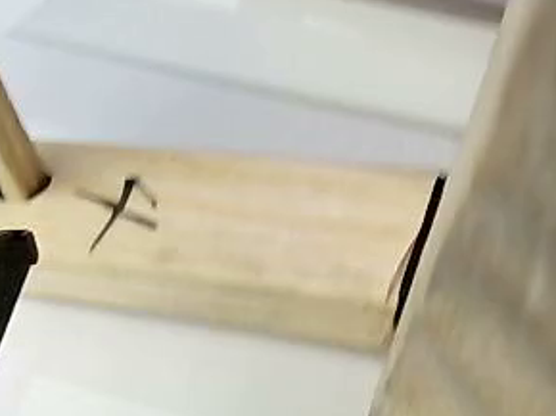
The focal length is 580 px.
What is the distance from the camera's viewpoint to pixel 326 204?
0.142 meters

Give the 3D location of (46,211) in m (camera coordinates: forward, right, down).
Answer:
(0.153, -0.058, 0.001)

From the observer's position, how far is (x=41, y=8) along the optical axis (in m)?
0.265

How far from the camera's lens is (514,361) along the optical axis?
61 millimetres

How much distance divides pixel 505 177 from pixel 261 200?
9.8 cm

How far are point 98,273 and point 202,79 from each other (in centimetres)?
10.5

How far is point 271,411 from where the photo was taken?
0.134 metres

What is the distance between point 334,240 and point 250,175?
31mm

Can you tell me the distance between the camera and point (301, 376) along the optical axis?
139mm

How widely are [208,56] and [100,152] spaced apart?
8.4 centimetres

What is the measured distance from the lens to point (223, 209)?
0.146 meters

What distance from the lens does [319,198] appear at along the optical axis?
0.143 metres

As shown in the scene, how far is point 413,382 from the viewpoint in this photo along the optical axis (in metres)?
0.071

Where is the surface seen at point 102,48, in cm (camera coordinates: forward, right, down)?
(24.2, -7.0, -6.4)

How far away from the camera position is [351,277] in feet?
0.421

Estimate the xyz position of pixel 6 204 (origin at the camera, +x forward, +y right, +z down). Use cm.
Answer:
(15.7, -6.9, -0.1)

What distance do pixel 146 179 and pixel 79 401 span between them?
0.056 meters
